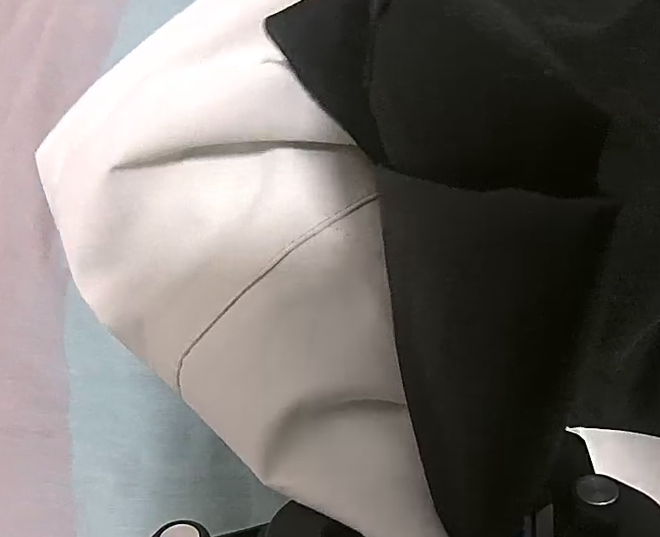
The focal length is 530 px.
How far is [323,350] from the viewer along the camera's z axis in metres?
0.083

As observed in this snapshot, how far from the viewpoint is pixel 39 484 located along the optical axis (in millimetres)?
223

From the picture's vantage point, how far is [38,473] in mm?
224

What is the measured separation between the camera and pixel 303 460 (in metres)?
0.084

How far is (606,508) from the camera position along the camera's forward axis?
2.77 inches
